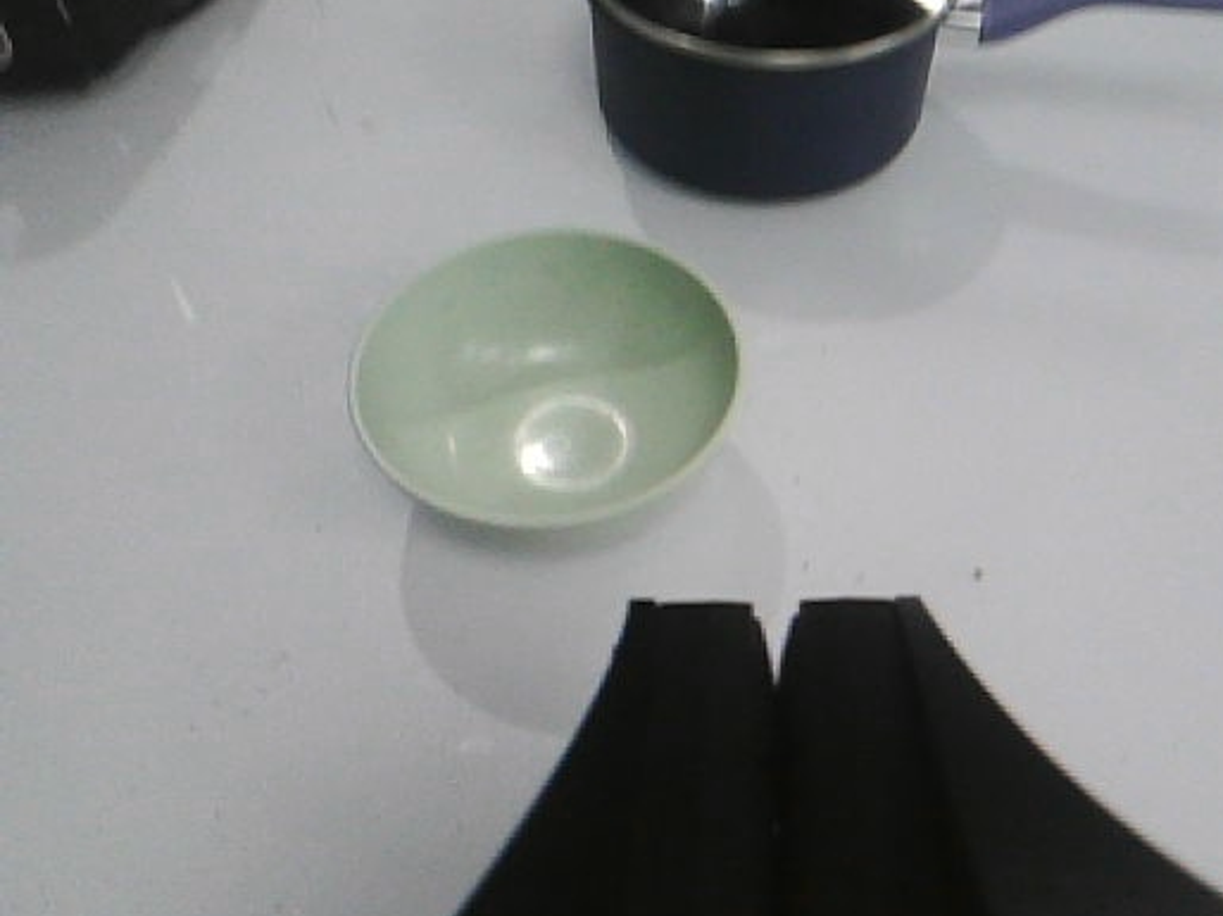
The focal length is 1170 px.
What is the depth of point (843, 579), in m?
0.426
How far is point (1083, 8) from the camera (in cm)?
51.9
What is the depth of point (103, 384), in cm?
46.1
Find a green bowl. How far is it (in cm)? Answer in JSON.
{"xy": [548, 381], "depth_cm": 47.8}
